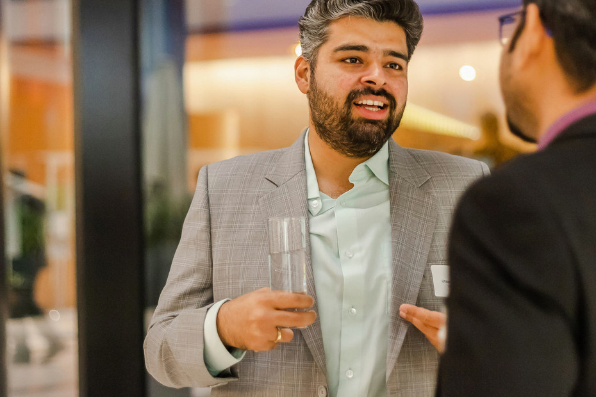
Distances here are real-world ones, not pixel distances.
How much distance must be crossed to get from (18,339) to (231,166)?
2.20 meters

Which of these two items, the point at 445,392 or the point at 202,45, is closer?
the point at 445,392

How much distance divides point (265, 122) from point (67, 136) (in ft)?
3.66

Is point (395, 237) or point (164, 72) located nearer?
point (395, 237)

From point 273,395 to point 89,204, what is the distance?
1545mm

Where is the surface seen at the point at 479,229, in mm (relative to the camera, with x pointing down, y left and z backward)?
(35, -205, -811)

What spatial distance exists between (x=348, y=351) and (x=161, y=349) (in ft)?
1.35

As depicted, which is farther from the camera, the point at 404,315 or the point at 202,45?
the point at 202,45

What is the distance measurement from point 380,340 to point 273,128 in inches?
57.7

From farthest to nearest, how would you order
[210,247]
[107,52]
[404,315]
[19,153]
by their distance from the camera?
[19,153] → [107,52] → [210,247] → [404,315]

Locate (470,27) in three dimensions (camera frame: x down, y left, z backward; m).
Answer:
(-0.65, -0.65, -2.70)

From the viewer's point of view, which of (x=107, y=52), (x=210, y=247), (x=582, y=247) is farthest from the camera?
(x=107, y=52)

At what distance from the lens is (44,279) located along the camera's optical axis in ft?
11.7

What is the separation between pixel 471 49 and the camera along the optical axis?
2688 millimetres

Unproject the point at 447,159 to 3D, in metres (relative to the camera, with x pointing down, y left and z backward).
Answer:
(-0.10, -0.38, -1.83)

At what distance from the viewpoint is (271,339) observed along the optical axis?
1391 mm

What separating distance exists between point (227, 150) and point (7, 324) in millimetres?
1439

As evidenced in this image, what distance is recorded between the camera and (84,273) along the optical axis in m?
2.91

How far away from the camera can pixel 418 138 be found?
272 centimetres

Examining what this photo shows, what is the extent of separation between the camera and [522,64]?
0.93 metres

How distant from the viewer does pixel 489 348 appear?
788 millimetres

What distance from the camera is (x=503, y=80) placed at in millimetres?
970

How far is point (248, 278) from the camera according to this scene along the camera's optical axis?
1.68 metres
